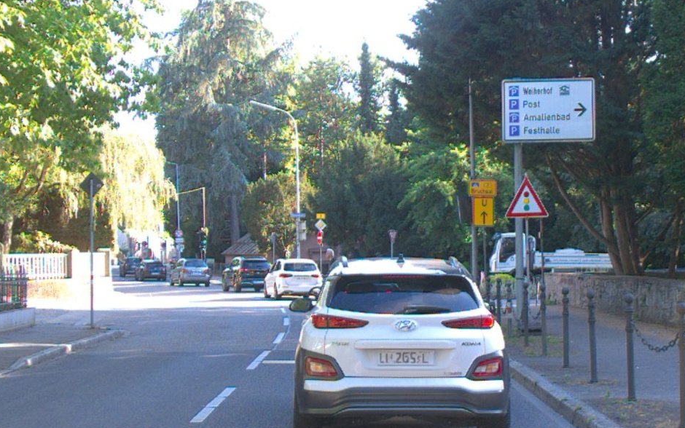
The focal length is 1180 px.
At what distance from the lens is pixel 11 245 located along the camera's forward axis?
44.6 m

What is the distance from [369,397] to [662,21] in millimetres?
16286

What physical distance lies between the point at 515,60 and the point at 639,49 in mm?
2931

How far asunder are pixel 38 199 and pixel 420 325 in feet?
137

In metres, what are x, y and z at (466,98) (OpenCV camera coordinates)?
(3.50, -3.10, 33.12)

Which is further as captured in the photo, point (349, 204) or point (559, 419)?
point (349, 204)

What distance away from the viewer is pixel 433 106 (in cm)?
3616

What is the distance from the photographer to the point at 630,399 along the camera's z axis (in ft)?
38.9

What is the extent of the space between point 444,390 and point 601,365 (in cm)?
727

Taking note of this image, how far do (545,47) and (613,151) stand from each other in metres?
3.40

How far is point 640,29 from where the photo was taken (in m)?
27.5

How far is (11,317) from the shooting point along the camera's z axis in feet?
82.0

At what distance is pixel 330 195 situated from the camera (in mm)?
71270

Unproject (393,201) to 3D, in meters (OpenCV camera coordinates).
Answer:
(3.01, -0.71, 68.91)

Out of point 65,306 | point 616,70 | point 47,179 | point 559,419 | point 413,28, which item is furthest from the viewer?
point 47,179

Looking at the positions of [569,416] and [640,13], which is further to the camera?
[640,13]

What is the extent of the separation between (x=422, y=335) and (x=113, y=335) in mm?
17538

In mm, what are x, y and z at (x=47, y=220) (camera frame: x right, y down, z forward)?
(-12050, 241, 48669)

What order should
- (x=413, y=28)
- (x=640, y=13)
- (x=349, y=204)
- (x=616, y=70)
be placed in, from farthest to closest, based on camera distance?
1. (x=349, y=204)
2. (x=413, y=28)
3. (x=616, y=70)
4. (x=640, y=13)

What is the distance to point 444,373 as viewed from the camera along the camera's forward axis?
913cm

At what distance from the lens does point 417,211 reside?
67.6 m

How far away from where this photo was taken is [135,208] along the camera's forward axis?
148 feet

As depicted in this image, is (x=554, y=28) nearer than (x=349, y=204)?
Yes
